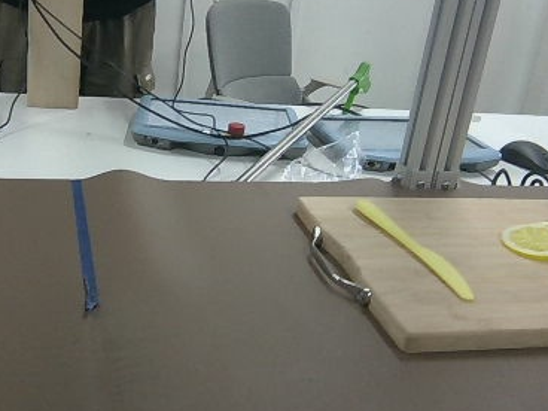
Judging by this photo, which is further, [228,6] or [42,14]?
[228,6]

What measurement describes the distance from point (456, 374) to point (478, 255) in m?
0.170

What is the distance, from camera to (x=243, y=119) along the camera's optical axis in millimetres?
1230

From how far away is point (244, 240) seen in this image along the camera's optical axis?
634mm

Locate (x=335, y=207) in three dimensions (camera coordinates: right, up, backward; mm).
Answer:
(60, -2, -691)

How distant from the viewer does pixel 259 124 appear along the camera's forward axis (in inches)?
48.21

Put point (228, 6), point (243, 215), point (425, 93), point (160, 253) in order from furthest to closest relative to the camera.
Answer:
point (228, 6) → point (425, 93) → point (243, 215) → point (160, 253)

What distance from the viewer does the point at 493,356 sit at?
0.522m

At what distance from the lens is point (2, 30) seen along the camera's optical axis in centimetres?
151.8

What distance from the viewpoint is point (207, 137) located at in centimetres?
113.7

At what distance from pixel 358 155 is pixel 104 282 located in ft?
1.712

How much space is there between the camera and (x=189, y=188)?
72.6 centimetres

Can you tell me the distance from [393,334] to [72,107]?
36.49 inches

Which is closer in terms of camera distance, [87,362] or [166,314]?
[87,362]

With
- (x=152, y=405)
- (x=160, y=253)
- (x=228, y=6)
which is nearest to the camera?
(x=152, y=405)

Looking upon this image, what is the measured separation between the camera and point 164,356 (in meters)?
0.461

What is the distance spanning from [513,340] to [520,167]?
865mm

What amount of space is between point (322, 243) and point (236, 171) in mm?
472

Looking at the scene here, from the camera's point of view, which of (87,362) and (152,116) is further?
(152,116)

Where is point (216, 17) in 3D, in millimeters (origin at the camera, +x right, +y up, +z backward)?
(-167, 553, -2000)

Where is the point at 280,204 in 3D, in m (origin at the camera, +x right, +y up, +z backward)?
(0.007, 0.001, -0.721)

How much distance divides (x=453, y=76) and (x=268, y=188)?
9.05 inches

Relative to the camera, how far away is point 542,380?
1.656ft
